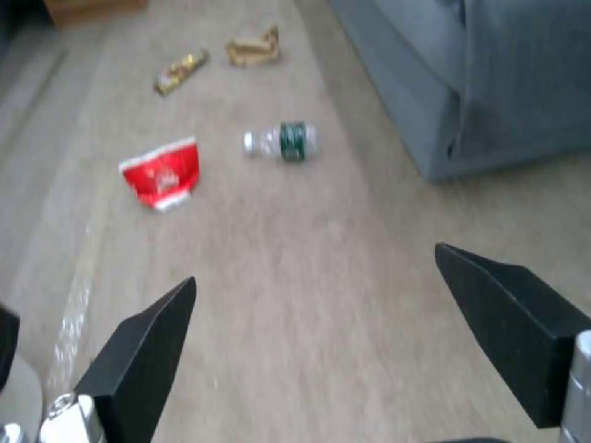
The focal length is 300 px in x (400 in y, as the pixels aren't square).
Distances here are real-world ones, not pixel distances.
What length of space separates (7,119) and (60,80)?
0.628 ft

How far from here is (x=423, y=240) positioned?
563 mm

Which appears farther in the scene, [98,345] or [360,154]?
[360,154]

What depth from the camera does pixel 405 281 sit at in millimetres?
523

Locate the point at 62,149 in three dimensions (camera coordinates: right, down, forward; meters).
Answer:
(-0.655, -0.145, 0.840)

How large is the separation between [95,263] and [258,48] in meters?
0.66

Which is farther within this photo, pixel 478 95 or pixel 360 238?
pixel 360 238

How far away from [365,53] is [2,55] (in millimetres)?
1433

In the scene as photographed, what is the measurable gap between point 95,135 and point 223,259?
57.2 centimetres

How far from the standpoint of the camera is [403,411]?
417mm

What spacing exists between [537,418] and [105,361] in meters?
0.12

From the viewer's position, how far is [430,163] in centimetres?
59.8

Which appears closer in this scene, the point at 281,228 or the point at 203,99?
the point at 281,228

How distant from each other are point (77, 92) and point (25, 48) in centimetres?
50.9

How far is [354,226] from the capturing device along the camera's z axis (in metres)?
0.60

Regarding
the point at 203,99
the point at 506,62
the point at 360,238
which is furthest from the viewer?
the point at 203,99

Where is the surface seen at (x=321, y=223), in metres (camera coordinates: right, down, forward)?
(0.052, 0.009, 0.608)

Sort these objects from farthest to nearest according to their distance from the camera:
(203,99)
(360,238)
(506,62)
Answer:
(203,99), (360,238), (506,62)

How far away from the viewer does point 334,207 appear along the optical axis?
62.9 centimetres

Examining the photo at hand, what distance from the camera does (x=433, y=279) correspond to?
0.52 metres

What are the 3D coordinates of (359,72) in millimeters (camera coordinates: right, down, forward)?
(188, -324, 897)

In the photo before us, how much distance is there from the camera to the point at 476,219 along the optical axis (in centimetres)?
57.5

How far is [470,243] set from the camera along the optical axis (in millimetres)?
548
